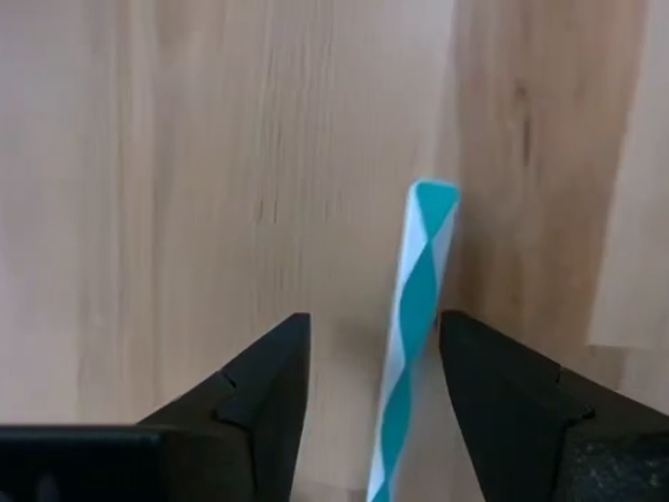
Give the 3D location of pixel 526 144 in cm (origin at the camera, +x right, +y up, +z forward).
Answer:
(4.5, 2.5, 10.5)

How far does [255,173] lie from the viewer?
0.110m

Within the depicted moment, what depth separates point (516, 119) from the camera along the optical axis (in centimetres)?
10.5

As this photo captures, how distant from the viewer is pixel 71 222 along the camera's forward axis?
0.114 metres

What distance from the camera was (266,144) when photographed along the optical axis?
0.356ft

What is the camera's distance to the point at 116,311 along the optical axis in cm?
11.6

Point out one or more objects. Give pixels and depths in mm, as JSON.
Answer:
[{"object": "teal-and-white striped spoon handle", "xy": [414, 314], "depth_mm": 102}]

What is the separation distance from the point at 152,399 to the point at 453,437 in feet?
0.260

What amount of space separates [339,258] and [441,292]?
1.04 inches

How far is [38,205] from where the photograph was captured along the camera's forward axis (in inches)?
4.47

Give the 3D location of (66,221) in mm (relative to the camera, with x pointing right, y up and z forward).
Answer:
(-67, 8, 114)

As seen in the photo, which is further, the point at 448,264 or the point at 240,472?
the point at 448,264

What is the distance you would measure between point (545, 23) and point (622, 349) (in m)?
0.080

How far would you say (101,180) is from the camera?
11.2 cm

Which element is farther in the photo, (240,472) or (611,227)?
(611,227)

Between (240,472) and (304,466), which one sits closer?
(240,472)

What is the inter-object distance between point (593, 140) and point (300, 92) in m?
0.069

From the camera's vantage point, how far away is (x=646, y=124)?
0.103 meters
